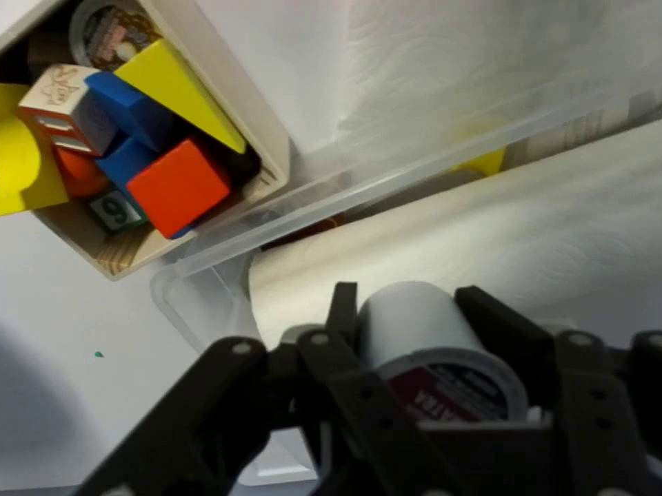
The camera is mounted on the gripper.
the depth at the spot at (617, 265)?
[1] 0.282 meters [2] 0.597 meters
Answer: 1
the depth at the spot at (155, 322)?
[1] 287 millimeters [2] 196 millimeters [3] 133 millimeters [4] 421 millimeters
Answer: 4
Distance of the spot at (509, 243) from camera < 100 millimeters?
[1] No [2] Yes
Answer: 1
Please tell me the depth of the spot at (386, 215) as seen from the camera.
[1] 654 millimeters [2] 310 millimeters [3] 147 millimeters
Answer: 2
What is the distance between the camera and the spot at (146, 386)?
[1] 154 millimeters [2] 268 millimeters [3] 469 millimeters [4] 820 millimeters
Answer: 3
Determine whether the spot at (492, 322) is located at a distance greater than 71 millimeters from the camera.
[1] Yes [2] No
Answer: 1
